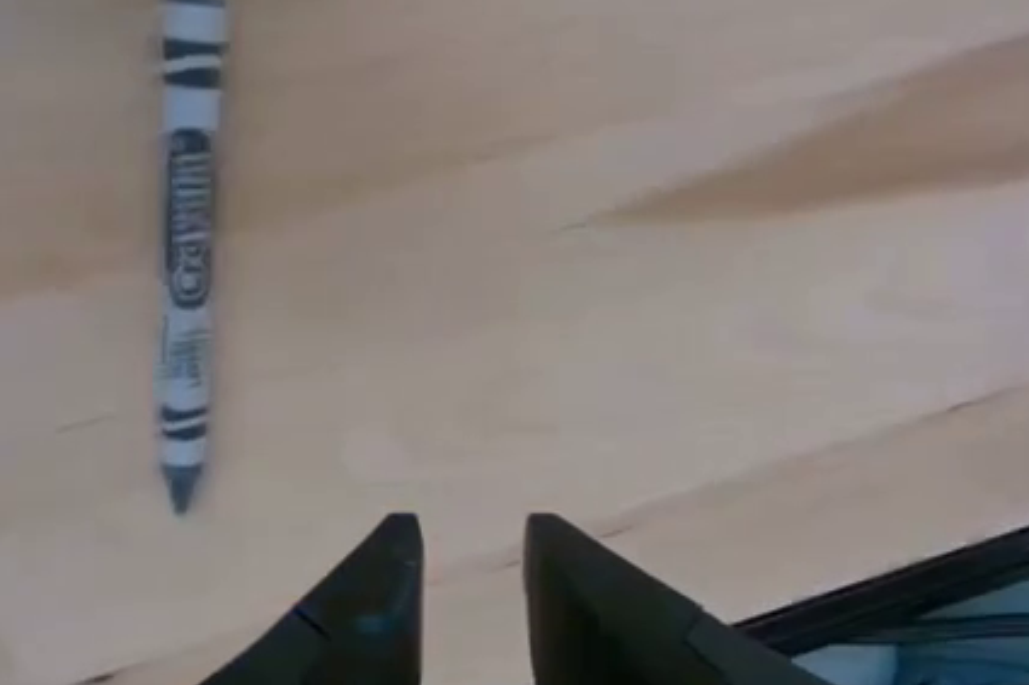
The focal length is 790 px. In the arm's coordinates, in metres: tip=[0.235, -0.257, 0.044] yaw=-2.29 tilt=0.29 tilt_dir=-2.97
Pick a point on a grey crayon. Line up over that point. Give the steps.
Grey crayon: pixel (190, 245)
Spot straight below the gripper: (400, 383)
Error right in the image: about -0.035 m
Error up in the image: about 0.033 m
Image right, in the arm's axes = (cos(yaw), sin(yaw)) = (cos(-2.29), sin(-2.29)) = (-0.659, -0.752)
Image up, in the arm's axes = (-sin(yaw), cos(yaw)) = (0.752, -0.659)
Move = error right * image right + error up * image up = -0.035 * (-0.659, -0.752) + 0.033 * (0.752, -0.659) = (0.048, 0.005) m
New position = tip + move = (0.235, -0.257) + (0.048, 0.005) = (0.283, -0.252) m
Distance to move = sqrt(0.048^2 + 0.005^2) = 0.048 m
Already lined up (within 0.02 m)? 0.048 >= 0.02, so no
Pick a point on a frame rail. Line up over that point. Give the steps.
Frame rail: pixel (986, 570)
Spot straight below the gripper: (400, 383)
Error right in the image: about 0.165 m
Error up in the image: about -0.076 m
Image right, in the arm's axes = (cos(yaw), sin(yaw)) = (cos(-2.29), sin(-2.29)) = (-0.659, -0.752)
Image up, in the arm's axes = (-sin(yaw), cos(yaw)) = (0.752, -0.659)
Move = error right * image right + error up * image up = 0.165 * (-0.659, -0.752) + (-0.076) * (0.752, -0.659) = (-0.166, -0.074) m
New position = tip + move = (0.235, -0.257) + (-0.166, -0.074) = (0.069, -0.331) m
Distance to move = sqrt((-0.166)^2 + (-0.074)^2) = 0.182 m
Already lined up (within 0.02 m)? 0.182 >= 0.02, so no
